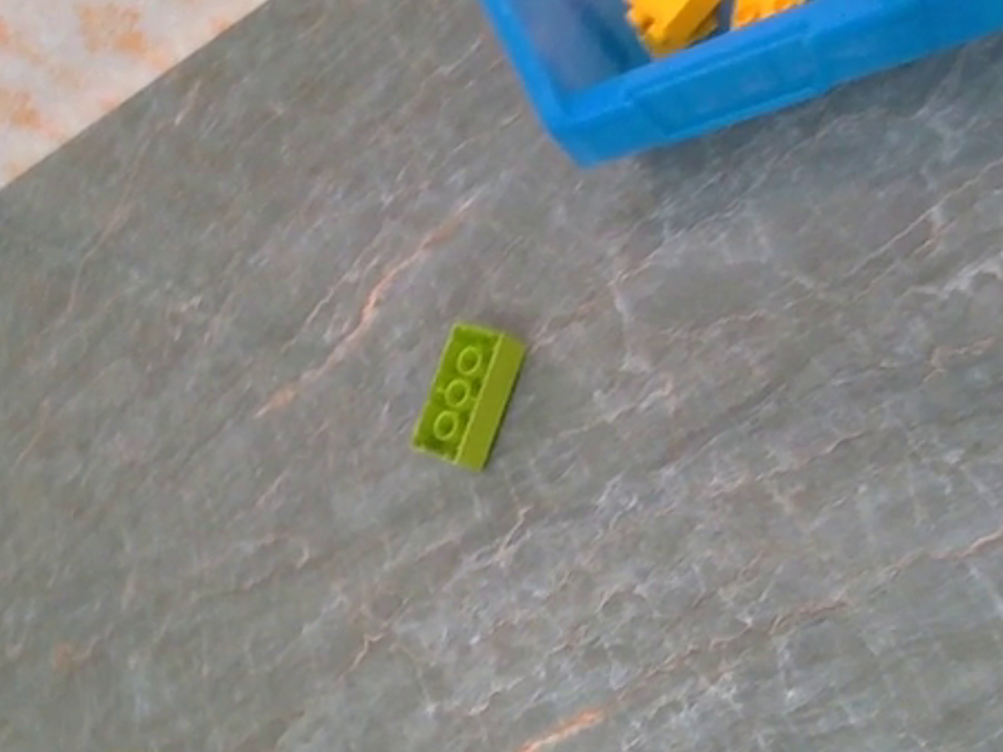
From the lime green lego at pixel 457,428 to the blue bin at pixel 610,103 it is 15.4 centimeters.
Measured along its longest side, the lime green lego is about 6.5 centimeters.
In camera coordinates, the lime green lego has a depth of 40.1 centimeters.
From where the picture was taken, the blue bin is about 33.3 centimeters away.
